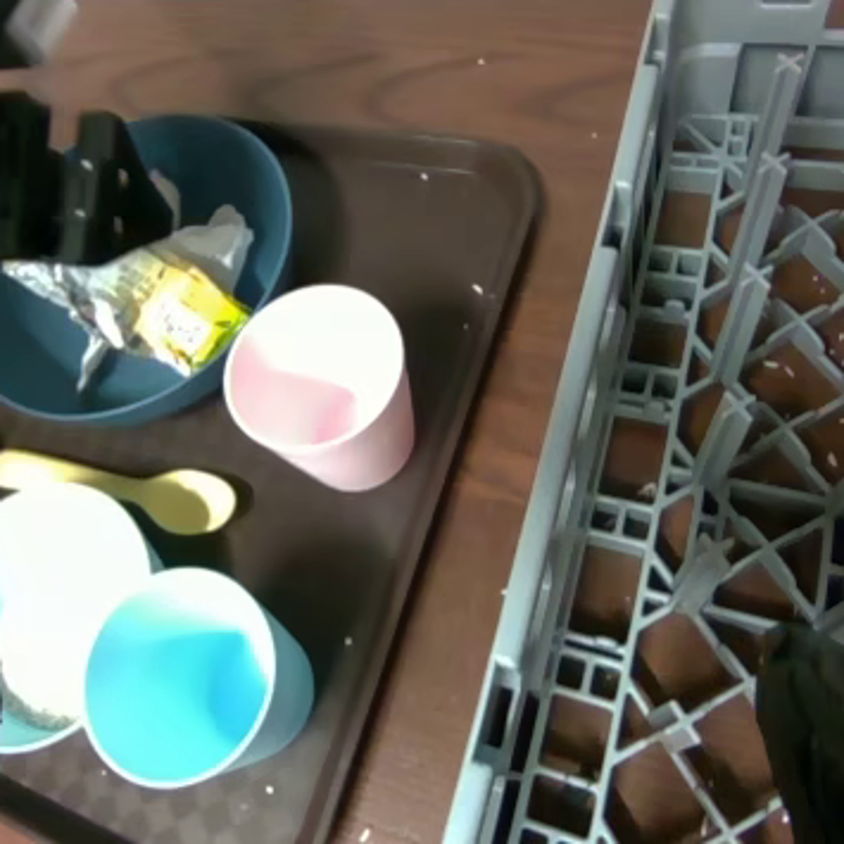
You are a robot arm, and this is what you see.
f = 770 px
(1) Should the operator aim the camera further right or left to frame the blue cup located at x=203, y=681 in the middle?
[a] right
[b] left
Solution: b
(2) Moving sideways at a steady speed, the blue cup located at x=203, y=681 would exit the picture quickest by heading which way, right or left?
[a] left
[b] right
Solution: a
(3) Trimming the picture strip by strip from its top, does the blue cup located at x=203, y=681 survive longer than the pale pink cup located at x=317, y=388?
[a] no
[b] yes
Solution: b
